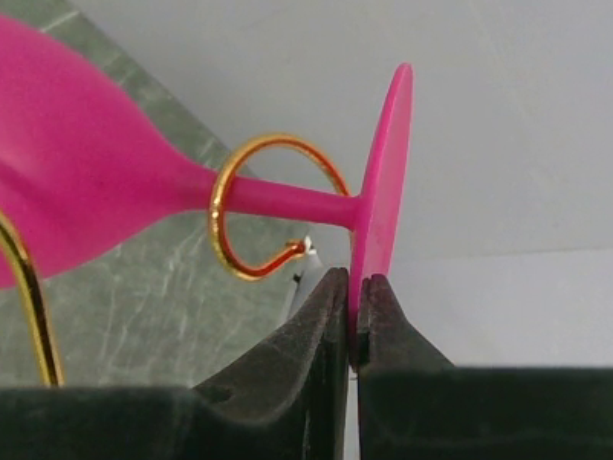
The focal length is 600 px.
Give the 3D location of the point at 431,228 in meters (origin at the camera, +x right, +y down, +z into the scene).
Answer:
(0.127, -0.001, 0.600)

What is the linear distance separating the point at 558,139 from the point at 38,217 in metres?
0.398

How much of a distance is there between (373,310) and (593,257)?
47.9 centimetres

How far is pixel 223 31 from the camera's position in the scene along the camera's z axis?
47.0 centimetres

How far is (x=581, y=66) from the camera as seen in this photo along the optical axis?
38.4 cm

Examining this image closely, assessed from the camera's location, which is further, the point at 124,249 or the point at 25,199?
the point at 124,249

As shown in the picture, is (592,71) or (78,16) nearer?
(592,71)

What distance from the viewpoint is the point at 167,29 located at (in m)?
0.489

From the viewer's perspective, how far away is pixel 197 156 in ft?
1.908

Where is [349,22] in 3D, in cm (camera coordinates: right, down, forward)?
(3.0, -14.7, 42.1)

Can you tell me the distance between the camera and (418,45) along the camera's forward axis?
1.367ft

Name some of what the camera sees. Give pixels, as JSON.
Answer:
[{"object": "pink wine glass", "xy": [19, 152]}, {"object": "wine glass rack", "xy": [222, 222]}]

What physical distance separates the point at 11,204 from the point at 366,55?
1.118 ft

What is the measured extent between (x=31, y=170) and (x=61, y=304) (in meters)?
0.356

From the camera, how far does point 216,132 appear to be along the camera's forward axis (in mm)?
593

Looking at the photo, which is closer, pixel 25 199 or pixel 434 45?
pixel 25 199

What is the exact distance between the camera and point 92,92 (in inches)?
6.08

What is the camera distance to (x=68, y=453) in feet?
0.113
